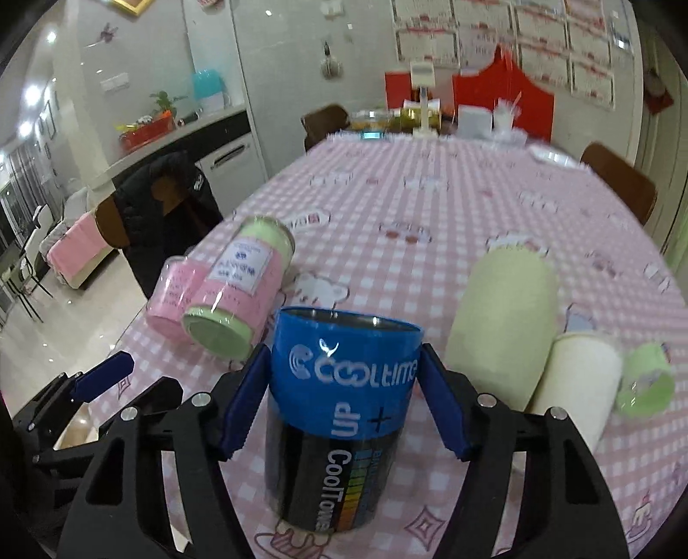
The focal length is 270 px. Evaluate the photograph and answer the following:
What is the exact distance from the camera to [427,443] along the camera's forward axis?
152 millimetres

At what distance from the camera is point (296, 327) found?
93 millimetres

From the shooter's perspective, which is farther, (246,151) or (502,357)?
(246,151)

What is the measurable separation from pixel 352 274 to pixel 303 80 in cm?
128.2

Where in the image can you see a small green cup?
(644, 379)

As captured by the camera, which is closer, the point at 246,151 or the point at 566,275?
the point at 566,275

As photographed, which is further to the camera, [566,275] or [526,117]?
[526,117]

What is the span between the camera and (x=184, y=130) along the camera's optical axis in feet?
2.965

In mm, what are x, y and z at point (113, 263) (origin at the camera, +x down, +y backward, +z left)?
(-145, -1719, 2059)

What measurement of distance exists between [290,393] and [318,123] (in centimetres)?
90.3

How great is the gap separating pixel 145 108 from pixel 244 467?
1.589 metres

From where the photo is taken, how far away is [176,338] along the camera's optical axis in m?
0.226

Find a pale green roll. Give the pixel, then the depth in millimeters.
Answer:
(504,318), 137 millimeters

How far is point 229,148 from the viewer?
1195 millimetres

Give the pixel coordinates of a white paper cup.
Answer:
(577, 379)

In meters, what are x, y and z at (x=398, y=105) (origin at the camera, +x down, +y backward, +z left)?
(-0.706, -0.905, -0.223)

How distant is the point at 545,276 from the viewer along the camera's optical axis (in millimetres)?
149

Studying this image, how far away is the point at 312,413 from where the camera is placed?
0.087 m

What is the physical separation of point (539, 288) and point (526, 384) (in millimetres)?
66

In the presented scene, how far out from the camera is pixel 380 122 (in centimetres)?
75.5
